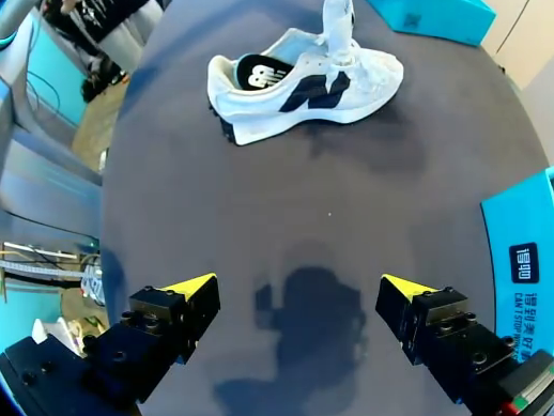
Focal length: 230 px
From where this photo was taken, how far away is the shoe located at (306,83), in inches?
Around 9.1 inches
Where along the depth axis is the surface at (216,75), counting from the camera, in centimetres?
Around 21.2 centimetres
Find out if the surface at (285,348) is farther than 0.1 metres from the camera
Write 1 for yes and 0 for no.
1
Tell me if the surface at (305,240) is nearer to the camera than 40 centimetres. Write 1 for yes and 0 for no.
1
